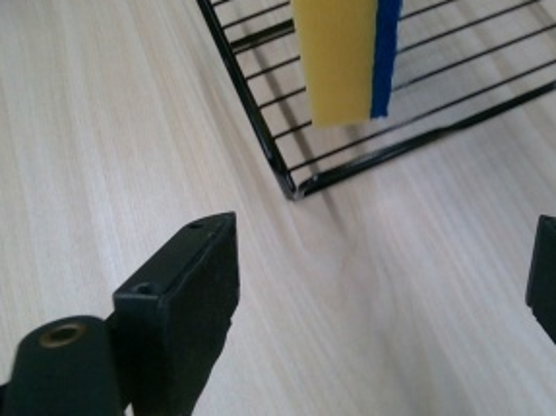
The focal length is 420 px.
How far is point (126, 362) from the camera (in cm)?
6.6
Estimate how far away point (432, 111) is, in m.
0.227
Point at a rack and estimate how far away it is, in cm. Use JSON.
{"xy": [506, 35], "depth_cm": 24.4}
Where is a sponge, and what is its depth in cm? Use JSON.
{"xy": [343, 4], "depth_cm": 12.8}
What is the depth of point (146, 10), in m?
0.263
